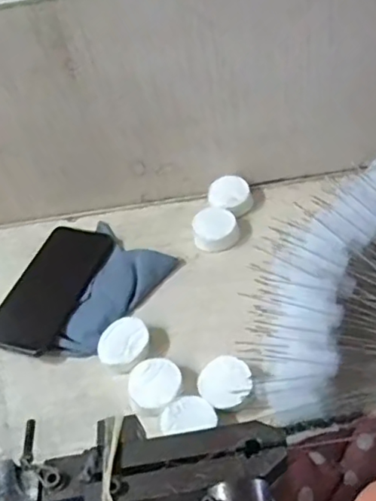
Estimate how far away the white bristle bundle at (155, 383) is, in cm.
50.4
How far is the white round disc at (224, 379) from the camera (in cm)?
50.0
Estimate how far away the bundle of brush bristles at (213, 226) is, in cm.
62.2
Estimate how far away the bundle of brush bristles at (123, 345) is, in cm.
53.5
